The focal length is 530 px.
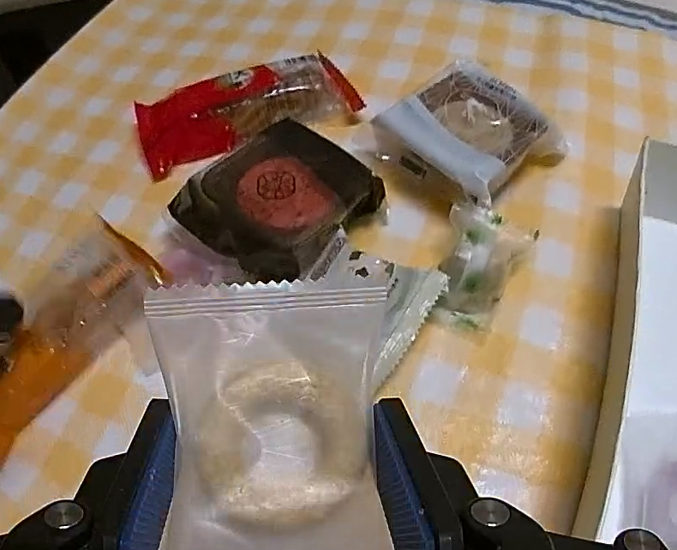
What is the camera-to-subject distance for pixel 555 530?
0.569ft

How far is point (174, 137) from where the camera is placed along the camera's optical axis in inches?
11.23

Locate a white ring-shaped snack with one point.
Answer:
[273,444]

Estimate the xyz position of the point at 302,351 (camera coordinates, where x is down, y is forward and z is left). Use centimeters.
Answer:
(2.0, 13.8, 0.9)

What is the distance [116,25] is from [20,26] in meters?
0.454

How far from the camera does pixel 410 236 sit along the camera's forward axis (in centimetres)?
25.5

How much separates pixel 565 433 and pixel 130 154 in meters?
0.280

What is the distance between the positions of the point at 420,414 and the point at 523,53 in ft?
0.803

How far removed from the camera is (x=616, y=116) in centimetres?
27.9

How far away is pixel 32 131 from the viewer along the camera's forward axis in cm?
31.6

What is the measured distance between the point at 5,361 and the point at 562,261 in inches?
10.22

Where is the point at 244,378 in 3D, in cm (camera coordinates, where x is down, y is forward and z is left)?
(2.6, 13.3, 2.4)

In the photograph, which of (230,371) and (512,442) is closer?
(230,371)

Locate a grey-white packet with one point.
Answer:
[470,126]

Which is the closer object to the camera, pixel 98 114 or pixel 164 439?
pixel 164 439

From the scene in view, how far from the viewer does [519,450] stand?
19.4 cm

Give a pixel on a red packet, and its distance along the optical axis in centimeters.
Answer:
(231, 116), 28.5 centimeters

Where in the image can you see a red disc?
[283,194]

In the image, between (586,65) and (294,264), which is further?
(586,65)

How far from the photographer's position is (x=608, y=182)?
0.257 m

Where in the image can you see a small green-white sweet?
[480, 263]

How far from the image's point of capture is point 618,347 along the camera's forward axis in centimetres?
19.1
